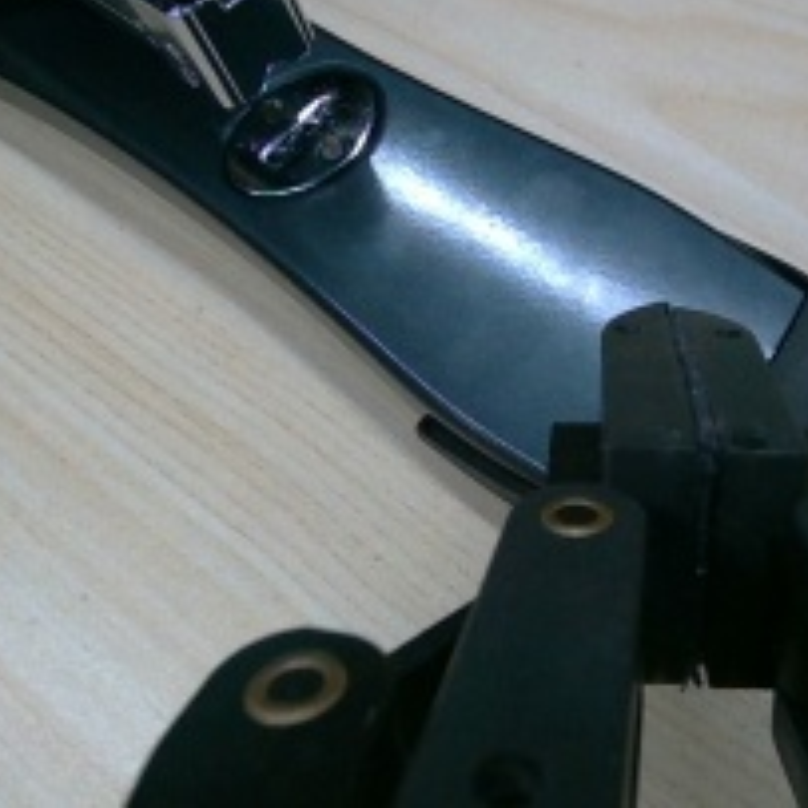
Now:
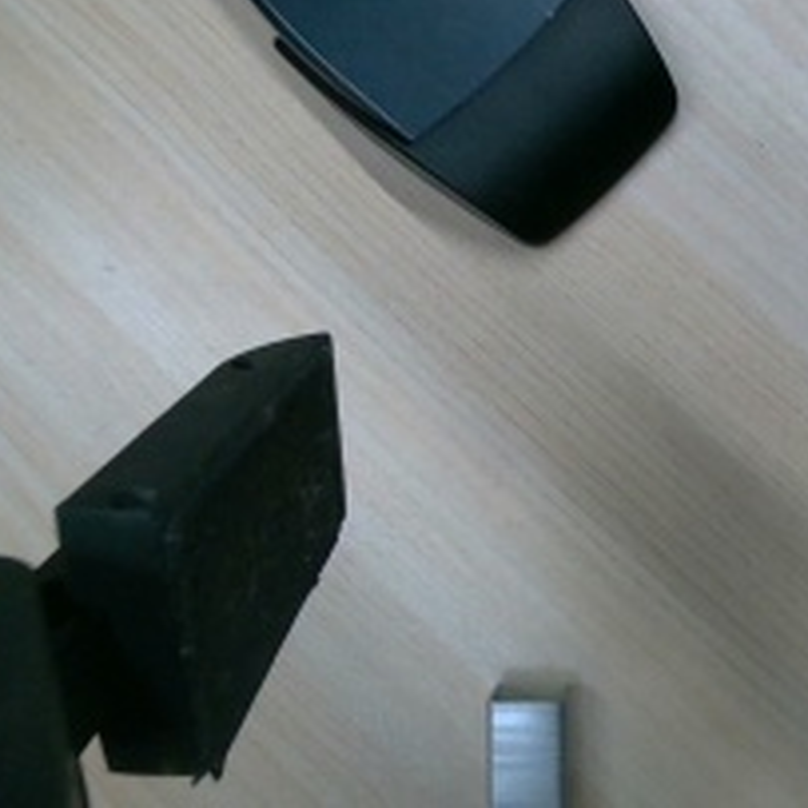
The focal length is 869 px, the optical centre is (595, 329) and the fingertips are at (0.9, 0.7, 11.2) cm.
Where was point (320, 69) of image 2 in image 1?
[484, 445]
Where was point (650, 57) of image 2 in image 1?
out of view
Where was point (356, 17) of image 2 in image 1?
[533, 382]
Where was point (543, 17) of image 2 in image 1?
[766, 355]
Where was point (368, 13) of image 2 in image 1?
[544, 376]
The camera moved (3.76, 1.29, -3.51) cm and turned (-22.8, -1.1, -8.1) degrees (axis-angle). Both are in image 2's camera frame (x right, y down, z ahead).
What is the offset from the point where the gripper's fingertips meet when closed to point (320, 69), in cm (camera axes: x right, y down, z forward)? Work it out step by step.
Same point in image 1: (484, 445)
Lens distortion: small
Corrected for the turn = (484, 445) rotated by (22.8, 1.1, 8.1) degrees = (507, 78)
Parallax in x = 507 - 320 = 187 px
Pixels from centre = 507 - 595 = -88 px
Depth = (focal length × move right - pixels from centre × move ahead) / parallax = (869 × 3.76 - (-88) × (-3.51)) / 187 = (3267.44 - 308.88) / 187 = 2958.56 / 187 = 15.8 cm
Right of the camera = (x - centre x) × depth / focal length = (320 - 595) × 15.8 / 869 = -5.0 cm
Down from the camera = (y - centre y) × depth / focal length = (69 - 329) × 15.8 / 869 = -4.7 cm
From the fingertips = (right, down, depth) - fingertips = (-5.0, -4.7, 15.8) - (0.9, 0.7, 11.2) = (-5.9, -5.4, 4.6) cm
Between the fingers? no
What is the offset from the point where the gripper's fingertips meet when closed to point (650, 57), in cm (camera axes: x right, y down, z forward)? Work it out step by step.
Same point in image 1: out of view, so can't triangulate
Depth by eye ≈ 15.0 cm
Right of the camera = (x - centre x) × depth / focal length = (650 - 595) × 15.0 / 869 = 0.9 cm
Down from the camera = (y - centre y) × depth / focal length = (57 - 329) × 15.0 / 869 = -4.7 cm
From the fingertips = (right, down, depth) - fingertips = (0.9, -4.7, 15.0) - (0.9, 0.7, 11.2) = (0.0, -5.4, 3.8) cm
Between the fingers? no
